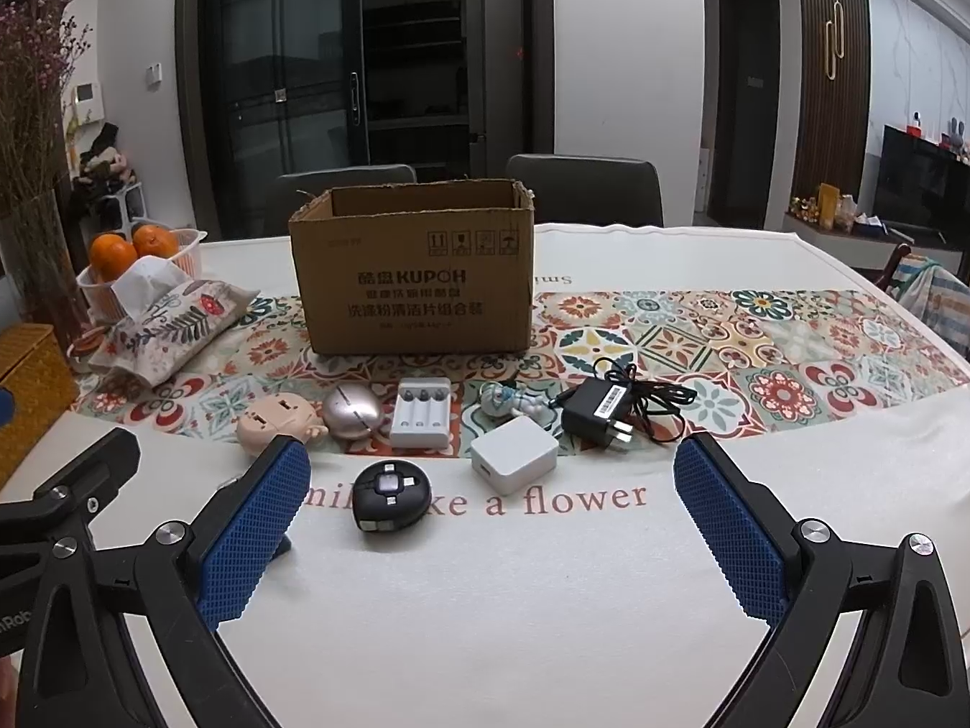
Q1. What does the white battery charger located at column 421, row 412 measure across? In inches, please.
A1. 1.9 in.

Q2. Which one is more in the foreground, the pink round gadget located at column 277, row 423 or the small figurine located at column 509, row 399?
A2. The pink round gadget.

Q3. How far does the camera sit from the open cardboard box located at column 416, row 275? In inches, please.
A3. 15.6 in.

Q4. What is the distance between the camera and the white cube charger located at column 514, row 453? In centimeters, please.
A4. 30.0 cm.

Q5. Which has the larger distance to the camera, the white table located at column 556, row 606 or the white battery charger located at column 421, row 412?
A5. The white battery charger.

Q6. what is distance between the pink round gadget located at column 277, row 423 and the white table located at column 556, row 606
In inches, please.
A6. 9.3 in.

